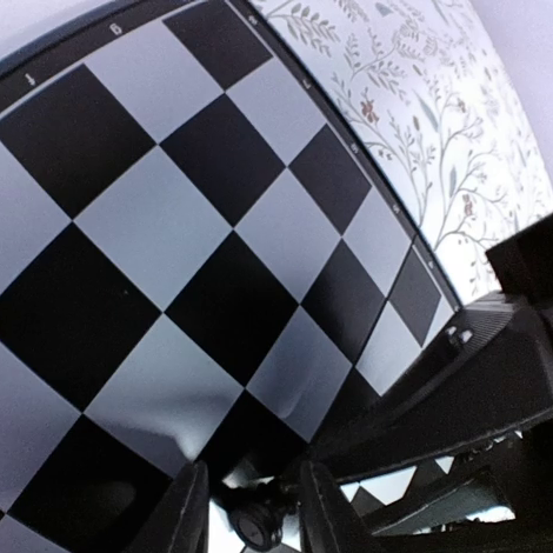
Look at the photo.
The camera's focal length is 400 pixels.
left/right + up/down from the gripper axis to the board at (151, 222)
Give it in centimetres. 2.6 centimetres left and 5.7 centimetres up
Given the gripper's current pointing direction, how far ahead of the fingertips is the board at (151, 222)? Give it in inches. 1.3 inches
